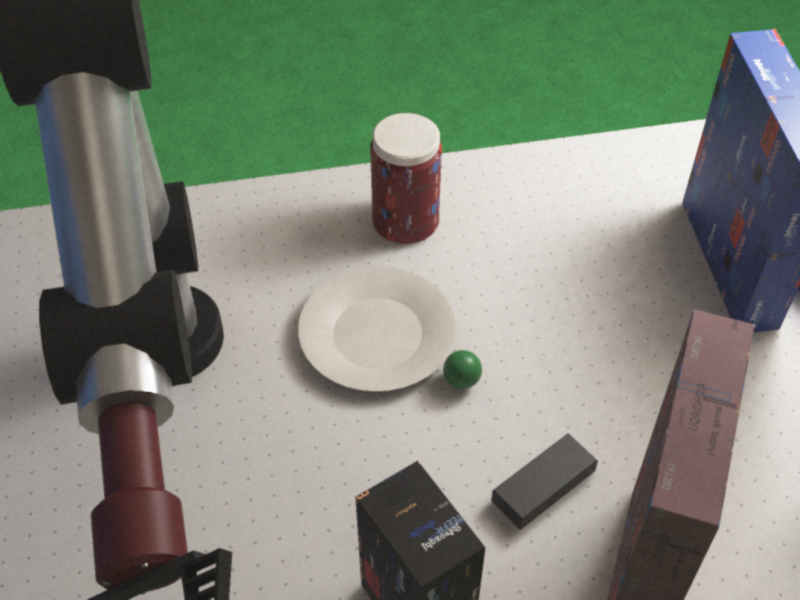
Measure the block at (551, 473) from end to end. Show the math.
Physical size ≈ 10.9 cm
Edge pixels: (503, 512), (584, 448)
Size in pixels = √((584 − 503)² + (512 − 448)²) = 103 px
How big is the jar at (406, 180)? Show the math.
Physical size ≈ 15.8 cm
Edge pixels: (406, 113), (406, 243)
Size in pixels = 243 − 113 = 130 px
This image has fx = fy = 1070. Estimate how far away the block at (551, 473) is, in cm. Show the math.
Distance from the camera = focal length × physical size / size in pixels = 1070 × 10.9 / 103 = 113.2 cm
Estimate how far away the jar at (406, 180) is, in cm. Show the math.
Distance from the camera = focal length × physical size / size in pixels = 1070 × 15.8 / 130 = 130.0 cm
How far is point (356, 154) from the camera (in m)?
2.732
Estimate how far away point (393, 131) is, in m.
1.226
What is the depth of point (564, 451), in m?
1.099
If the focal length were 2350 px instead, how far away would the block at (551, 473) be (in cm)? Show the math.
Distance from the camera = focal length × physical size / size in pixels = 2350 × 10.9 / 103 = 248.7 cm
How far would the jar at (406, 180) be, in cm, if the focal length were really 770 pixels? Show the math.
Distance from the camera = focal length × physical size / size in pixels = 770 × 15.8 / 130 = 93.6 cm
